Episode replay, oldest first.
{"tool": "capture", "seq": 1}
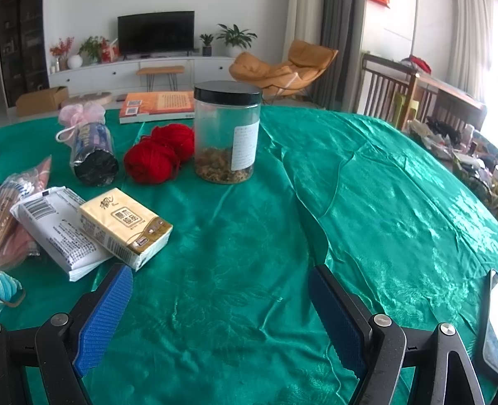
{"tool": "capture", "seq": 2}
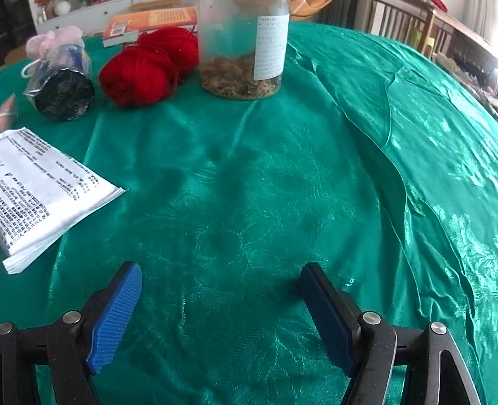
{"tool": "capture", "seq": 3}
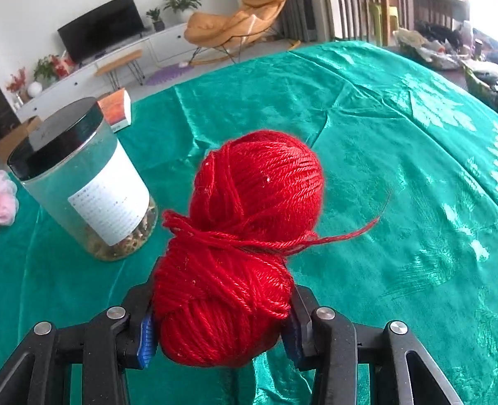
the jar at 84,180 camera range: 5.6 inches
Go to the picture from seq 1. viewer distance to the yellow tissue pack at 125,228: 7.6 inches
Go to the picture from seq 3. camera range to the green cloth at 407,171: 8.0 inches
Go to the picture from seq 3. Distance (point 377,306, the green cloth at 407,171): 5.1 inches
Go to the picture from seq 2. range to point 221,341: 4.0 inches
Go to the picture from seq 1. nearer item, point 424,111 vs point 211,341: point 211,341
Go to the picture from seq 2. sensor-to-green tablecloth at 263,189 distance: 6.1 inches
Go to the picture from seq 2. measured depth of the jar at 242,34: 6.8 inches
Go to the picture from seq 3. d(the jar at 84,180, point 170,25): 108.0 inches
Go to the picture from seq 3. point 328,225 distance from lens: 7.3 inches
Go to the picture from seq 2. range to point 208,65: 8.1 inches
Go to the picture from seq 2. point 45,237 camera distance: 4.0 inches
